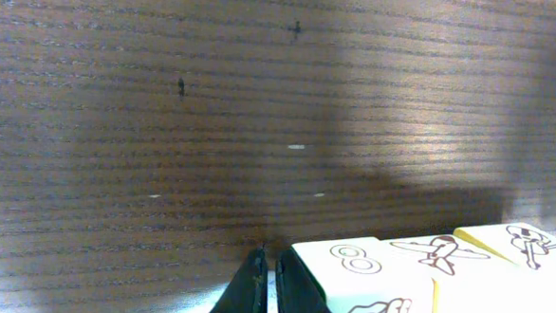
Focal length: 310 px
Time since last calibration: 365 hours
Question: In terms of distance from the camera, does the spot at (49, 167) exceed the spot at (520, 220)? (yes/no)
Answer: No.

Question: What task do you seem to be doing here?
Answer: Handling picture blocks

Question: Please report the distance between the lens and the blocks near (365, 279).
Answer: 3 in.

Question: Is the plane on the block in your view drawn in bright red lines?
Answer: No, the plane is drawn in dark lines on a white face.

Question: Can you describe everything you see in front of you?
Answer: A dark wood-grain surface with a few small marks fills most of the view. At the lower right are some white blocks with line drawings on them, with hints of yellow and green on their sides. A dark shape, perhaps the tip of a gripper, pokes in at the bottom edge.

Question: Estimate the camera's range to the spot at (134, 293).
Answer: 4 in.

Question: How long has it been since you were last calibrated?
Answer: It has been 365 hours since my last calibration.

